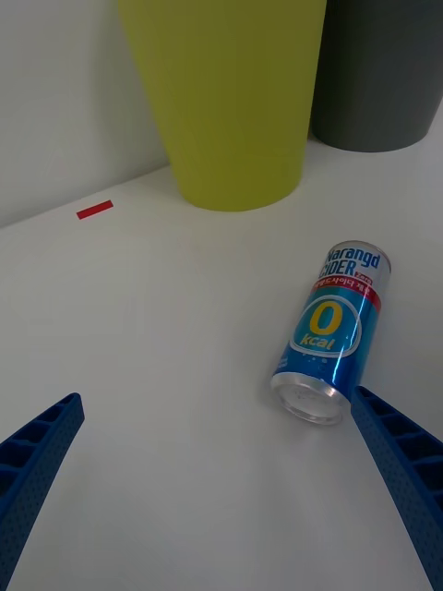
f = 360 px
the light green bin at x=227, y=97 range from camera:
31.9 cm
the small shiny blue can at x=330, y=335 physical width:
4.8 cm
